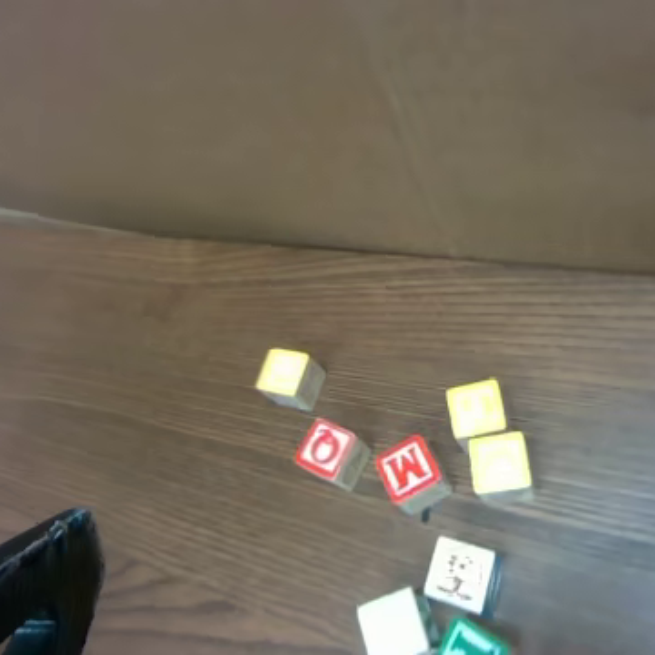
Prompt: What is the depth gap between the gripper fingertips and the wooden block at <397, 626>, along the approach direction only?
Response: Around 13.0 centimeters forward.

